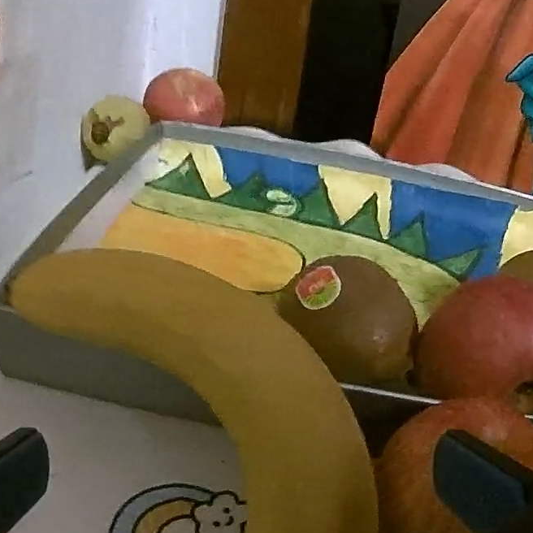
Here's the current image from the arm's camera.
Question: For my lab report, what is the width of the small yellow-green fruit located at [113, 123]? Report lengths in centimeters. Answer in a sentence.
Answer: The width of the small yellow-green fruit located at [113, 123] is 5.1 centimeters.

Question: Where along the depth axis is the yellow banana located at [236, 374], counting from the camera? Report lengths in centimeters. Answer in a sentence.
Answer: Along the camera's viewing axis, the yellow banana located at [236, 374] is 17.5 centimeters out.

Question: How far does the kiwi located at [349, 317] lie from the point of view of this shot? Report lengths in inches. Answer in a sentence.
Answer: The estimated depth of the kiwi located at [349, 317] from the camera is 9.1 inches.

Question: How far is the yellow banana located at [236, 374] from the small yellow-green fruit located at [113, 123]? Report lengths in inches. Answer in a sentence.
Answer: The yellow banana located at [236, 374] and the small yellow-green fruit located at [113, 123] are 11.2 inches apart.

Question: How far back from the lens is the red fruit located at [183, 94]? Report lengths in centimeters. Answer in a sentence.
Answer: In this image, the depth of the red fruit located at [183, 94] is roughly 46.1 centimeters.

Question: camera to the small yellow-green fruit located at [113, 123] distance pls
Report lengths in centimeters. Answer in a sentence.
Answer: The camera sees the small yellow-green fruit located at [113, 123] at a depth of 40.5 centimeters.

